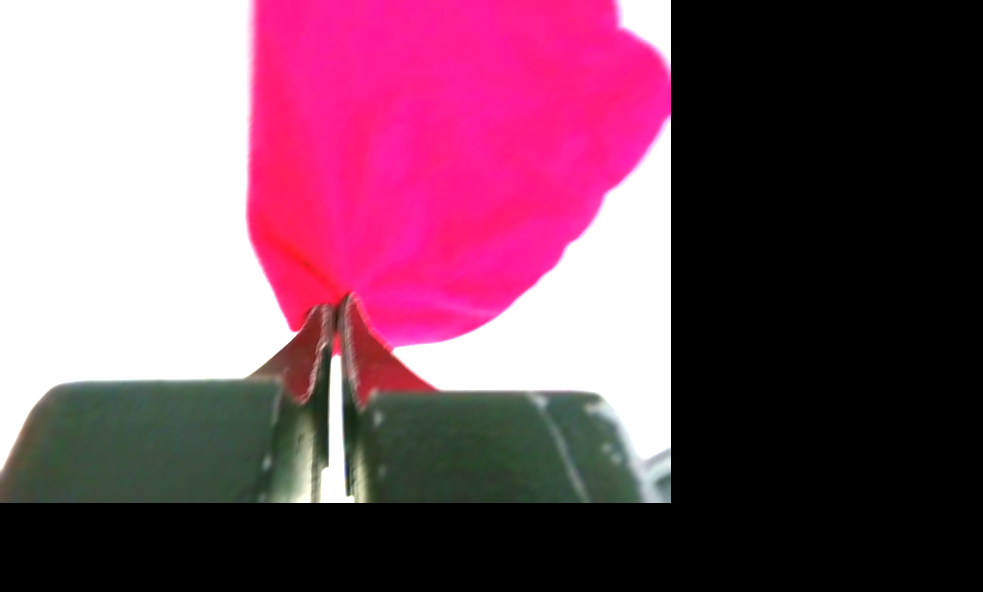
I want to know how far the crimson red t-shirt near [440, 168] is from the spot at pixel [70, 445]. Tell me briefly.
Approximately 22.2 cm.
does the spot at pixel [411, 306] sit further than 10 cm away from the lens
yes
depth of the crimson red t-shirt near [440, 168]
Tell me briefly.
Around 23.0 cm.
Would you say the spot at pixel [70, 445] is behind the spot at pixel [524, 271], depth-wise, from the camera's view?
no
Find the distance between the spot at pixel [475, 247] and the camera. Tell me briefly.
About 24.0 cm from the camera.
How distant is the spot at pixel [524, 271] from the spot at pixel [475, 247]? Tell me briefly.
Close to 4.1 cm.
